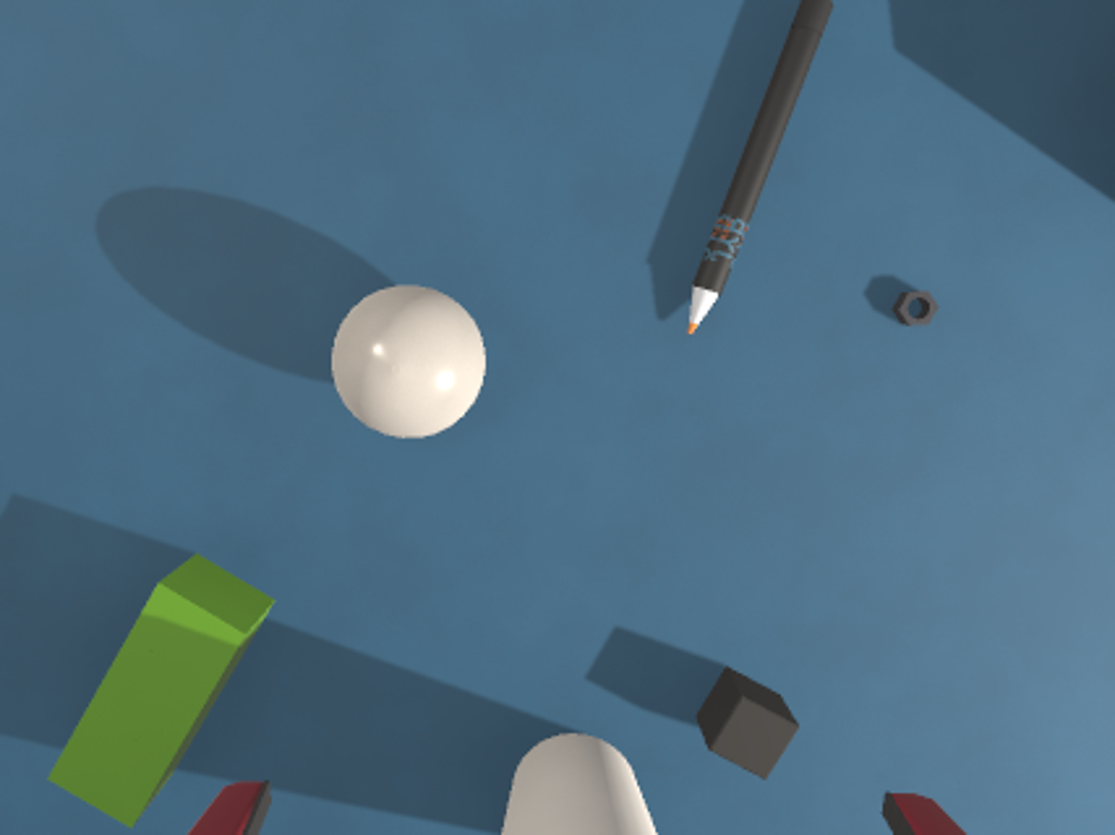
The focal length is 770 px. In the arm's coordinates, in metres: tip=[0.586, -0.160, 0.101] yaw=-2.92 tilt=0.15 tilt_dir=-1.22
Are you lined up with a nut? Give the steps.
Nut: at (923, 314)
Spot straight below the gripper: (552, 511)
Error right in the image ≈ 0.145 m
Error up in the image ≈ 0.082 m
Image right, in the arm's axes = (cos(yaw), sin(yaw)) = (cos(-2.92), sin(-2.92)) = (-0.976, -0.220)
Image up, in the arm's axes = (-sin(yaw), cos(yaw)) = (0.220, -0.976)
Move = error right · image right + error up · image up = 0.145 · (-0.976, -0.220) + 0.082 · (0.220, -0.976) = (-0.123, -0.112) m
Goal = tip + move = (0.586, -0.160) + (-0.123, -0.112) = (0.463, -0.272) m
Length of the move = √((-0.123)² + (-0.112)²) = 0.166 m
Lined up (within 0.02 m)? 0.166 ≥ 0.02, so no
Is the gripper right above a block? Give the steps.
Block: at (160, 687)
Spot straight below the gripper: (552, 511)
Error right in the image ≈ -0.152 m
Error up in the image ≈ -0.062 m
Image right, in the arm's axes = (cos(yaw), sin(yaw)) = (cos(-2.92), sin(-2.92)) = (-0.976, -0.220)
Image up, in the arm's axes = (-sin(yaw), cos(yaw)) = (0.220, -0.976)
Move = error right · image right + error up · image up = -0.152 · (-0.976, -0.220) + (-0.062) · (0.220, -0.976) = (0.135, 0.094) m
Goal = tip + move = (0.586, -0.160) + (0.135, 0.094) = (0.721, -0.066) m
Length of the move = √(0.135² + 0.094²) = 0.165 m
Lined up (within 0.02 m)? 0.165 ≥ 0.02, so no
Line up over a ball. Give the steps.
Ball: at (408, 361)
Spot straight below the gripper: (552, 511)
Error right in the image ≈ -0.049 m
Error up in the image ≈ 0.068 m
Image right, in the arm's axes = (cos(yaw), sin(yaw)) = (cos(-2.92), sin(-2.92)) = (-0.976, -0.220)
Image up, in the arm's axes = (-sin(yaw), cos(yaw)) = (0.220, -0.976)
Move = error right · image right + error up · image up = -0.049 · (-0.976, -0.220) + 0.068 · (0.220, -0.976) = (0.063, -0.056) m
Goal = tip + move = (0.586, -0.160) + (0.063, -0.056) = (0.649, -0.216) m
Length of the move = √(0.063² + (-0.056)²) = 0.084 m
Already lined up (within 0.02 m)? 0.084 ≥ 0.02, so no
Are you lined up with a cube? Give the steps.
Cube: at (745, 724)
Spot straight below the gripper: (552, 511)
Error right in the image ≈ 0.075 m
Error up in the image ≈ -0.076 m
Image right, in the arm's axes = (cos(yaw), sin(yaw)) = (cos(-2.92), sin(-2.92)) = (-0.976, -0.220)
Image up, in the arm's axes = (-sin(yaw), cos(yaw)) = (0.220, -0.976)
Move = error right · image right + error up · image up = 0.075 · (-0.976, -0.220) + (-0.076) · (0.220, -0.976) = (-0.090, 0.058) m
Goal = tip + move = (0.586, -0.160) + (-0.090, 0.058) = (0.496, -0.102) m
Length of the move = √((-0.090)² + 0.058²) = 0.107 m
Lined up (within 0.02 m)? 0.107 ≥ 0.02, so no
